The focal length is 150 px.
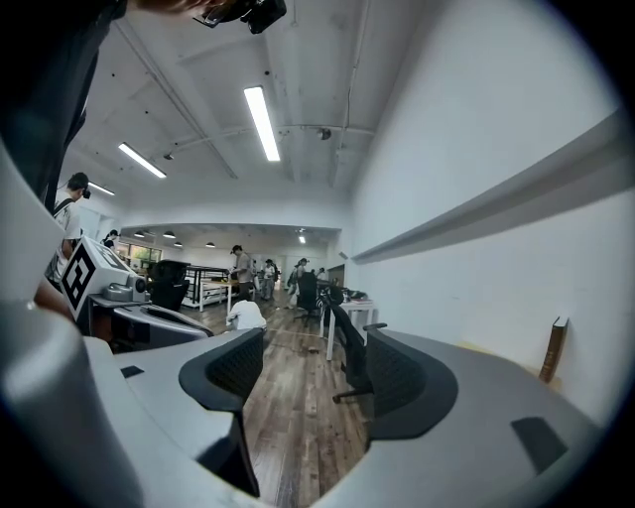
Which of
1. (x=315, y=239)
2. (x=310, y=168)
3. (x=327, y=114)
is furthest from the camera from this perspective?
(x=315, y=239)

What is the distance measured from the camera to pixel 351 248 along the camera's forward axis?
285.3 cm

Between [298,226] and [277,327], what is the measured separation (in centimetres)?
199.4

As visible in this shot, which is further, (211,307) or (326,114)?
(211,307)

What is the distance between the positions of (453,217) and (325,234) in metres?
3.68

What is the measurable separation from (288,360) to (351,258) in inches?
78.97

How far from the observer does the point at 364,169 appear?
220.5cm

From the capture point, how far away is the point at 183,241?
4252 millimetres

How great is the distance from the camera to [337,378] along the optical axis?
4.243 ft

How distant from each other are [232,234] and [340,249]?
346.5 centimetres

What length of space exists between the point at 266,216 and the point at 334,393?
10.003ft

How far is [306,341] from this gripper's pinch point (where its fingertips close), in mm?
2403

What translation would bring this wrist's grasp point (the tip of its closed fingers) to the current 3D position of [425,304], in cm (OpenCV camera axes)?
(84.8, 32.5, 89.3)

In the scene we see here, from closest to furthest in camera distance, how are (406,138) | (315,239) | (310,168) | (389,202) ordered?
(406,138), (389,202), (310,168), (315,239)

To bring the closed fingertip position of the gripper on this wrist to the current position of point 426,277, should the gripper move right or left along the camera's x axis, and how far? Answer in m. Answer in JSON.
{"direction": "right", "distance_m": 0.859}

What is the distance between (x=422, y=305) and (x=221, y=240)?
516.1cm

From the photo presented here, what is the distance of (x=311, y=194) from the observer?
3117mm

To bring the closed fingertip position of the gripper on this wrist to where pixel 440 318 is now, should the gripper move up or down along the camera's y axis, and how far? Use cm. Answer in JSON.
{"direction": "down", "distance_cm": 38.3}

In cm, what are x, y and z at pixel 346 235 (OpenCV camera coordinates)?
(60.0, -39.9, 298.7)

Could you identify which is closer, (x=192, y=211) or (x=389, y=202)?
(x=389, y=202)

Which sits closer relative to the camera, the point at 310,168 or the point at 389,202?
the point at 389,202

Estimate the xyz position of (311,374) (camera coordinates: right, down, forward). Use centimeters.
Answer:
(-6.1, 124.4, 134.1)

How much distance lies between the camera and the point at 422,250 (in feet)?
3.59

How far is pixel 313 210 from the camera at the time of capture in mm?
3051

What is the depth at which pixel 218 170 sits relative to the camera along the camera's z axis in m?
2.94

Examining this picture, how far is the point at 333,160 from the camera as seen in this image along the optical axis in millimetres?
2525

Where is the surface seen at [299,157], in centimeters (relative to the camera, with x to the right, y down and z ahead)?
(-31.0, -172.1, 236.7)
